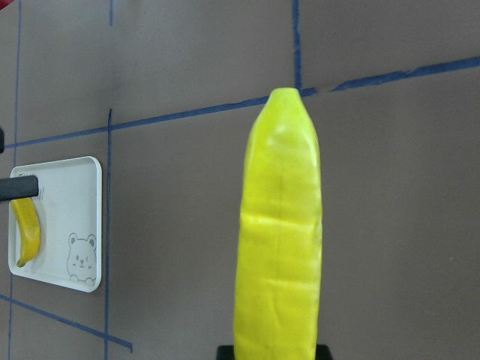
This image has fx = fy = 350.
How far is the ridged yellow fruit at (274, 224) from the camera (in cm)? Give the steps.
Real size ≈ 2.9 cm
Endpoints: (240, 222), (321, 227)
Size in the image = sqrt((321 - 240)^2 + (227 - 222)^2) = 81 px
Depth = focal length * real size / size in the image = 350 * 2.9 / 81 = 12.5 cm
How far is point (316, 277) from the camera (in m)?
0.123
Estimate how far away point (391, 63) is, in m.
0.385
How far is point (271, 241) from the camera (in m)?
0.122
